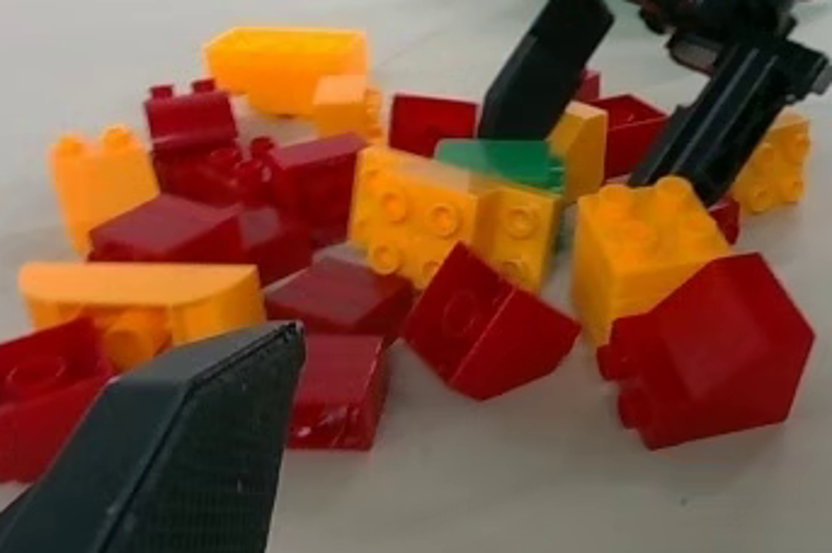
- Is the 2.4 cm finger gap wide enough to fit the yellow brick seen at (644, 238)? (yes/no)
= no
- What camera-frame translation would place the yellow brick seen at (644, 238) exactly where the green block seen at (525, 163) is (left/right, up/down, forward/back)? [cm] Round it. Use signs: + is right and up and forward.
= [-3, 3, 5]
